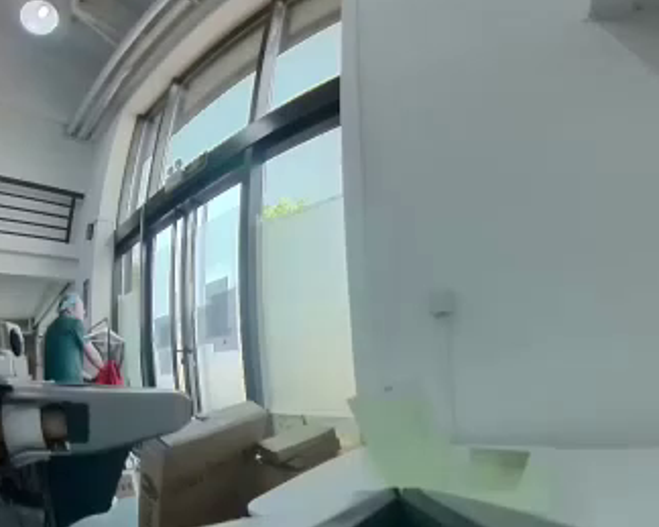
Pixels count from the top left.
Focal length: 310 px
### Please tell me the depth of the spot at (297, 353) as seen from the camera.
About 1800 millimeters from the camera.

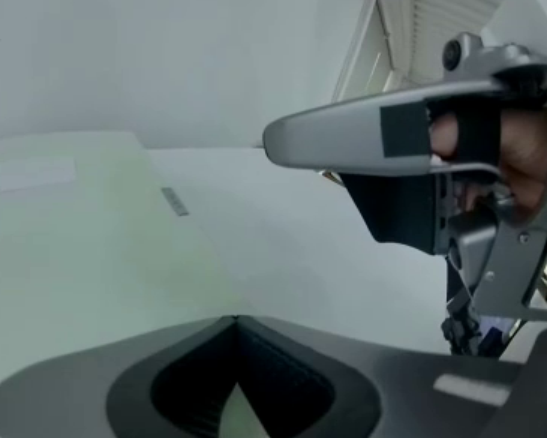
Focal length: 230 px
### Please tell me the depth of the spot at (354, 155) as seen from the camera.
About 95 millimeters from the camera.

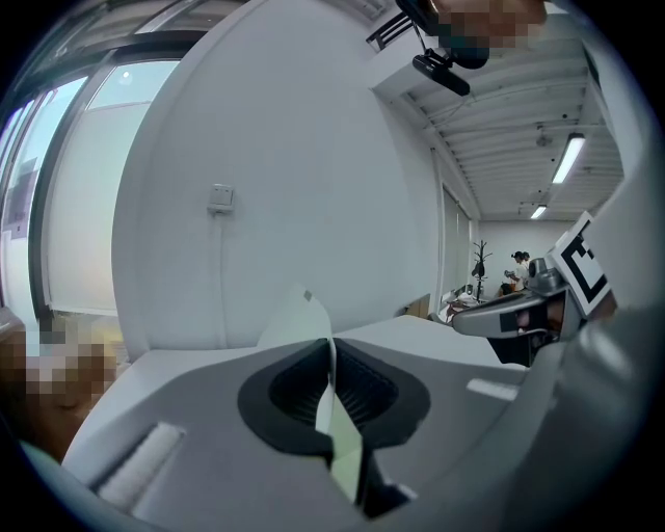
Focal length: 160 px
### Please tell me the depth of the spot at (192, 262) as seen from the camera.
About 407 millimeters from the camera.

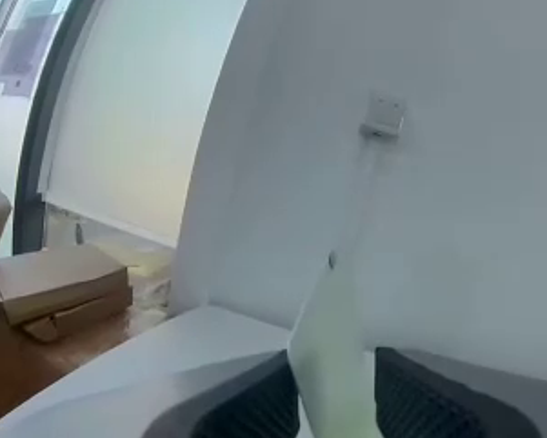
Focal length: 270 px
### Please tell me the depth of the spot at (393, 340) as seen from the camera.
About 564 millimeters from the camera.

